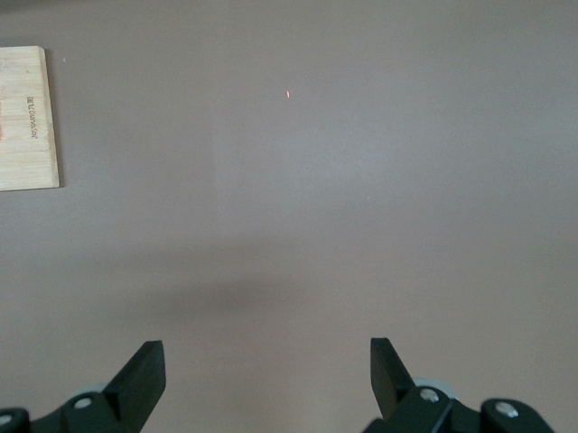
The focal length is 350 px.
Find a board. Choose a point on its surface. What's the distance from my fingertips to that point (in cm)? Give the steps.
Where the fingertips would meet: pixel (268, 345), depth ~ 16.4 cm
Board: pixel (29, 167), depth ~ 59.3 cm
Ahead = object depth - fingertip depth = 59.3 - 16.4 = 42.9 cm
Right of the fingertips ~ -43.8 cm
Down from the fingertips ~ -14.7 cm
Distance = sqrt(ahead**2 + right**2 + down**2) = sqrt(42.9**2 + (-43.8)**2 + (-14.7)**2) = 63.0 cm
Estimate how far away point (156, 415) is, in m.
0.645
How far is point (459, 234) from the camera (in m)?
0.629
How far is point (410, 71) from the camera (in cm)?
60.7
